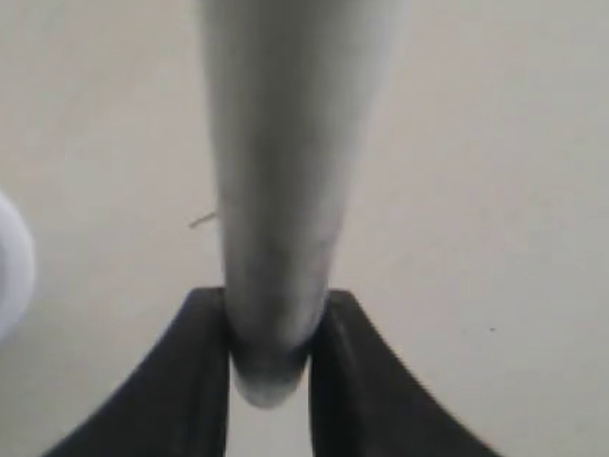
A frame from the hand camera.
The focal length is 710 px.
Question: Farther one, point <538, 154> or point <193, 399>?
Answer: point <538, 154>

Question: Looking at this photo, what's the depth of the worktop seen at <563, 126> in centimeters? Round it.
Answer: about 20 centimeters

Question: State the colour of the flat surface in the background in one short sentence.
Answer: The background surface is beige.

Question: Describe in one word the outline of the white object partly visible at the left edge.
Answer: Round

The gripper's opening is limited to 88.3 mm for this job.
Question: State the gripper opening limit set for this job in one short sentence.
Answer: The gripper opening limit is 88.3 mm.

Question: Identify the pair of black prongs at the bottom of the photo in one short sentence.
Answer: They are the fingers of the gripper.

